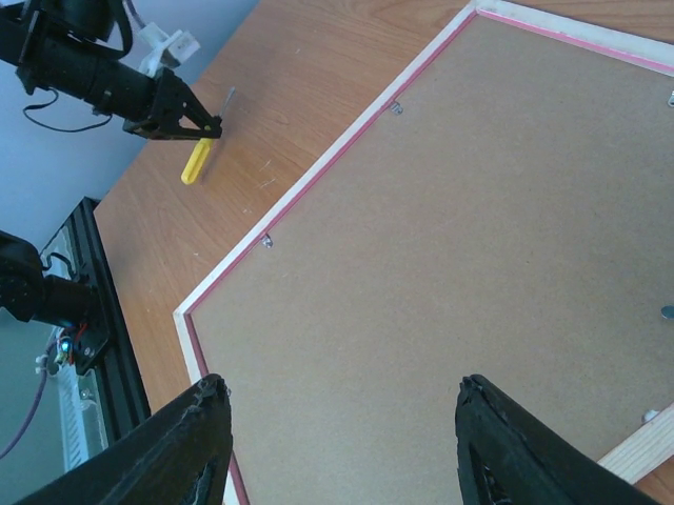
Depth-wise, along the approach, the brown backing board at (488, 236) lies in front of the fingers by 19.3 centimetres.
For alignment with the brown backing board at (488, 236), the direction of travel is right.
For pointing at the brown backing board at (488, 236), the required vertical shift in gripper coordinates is down.
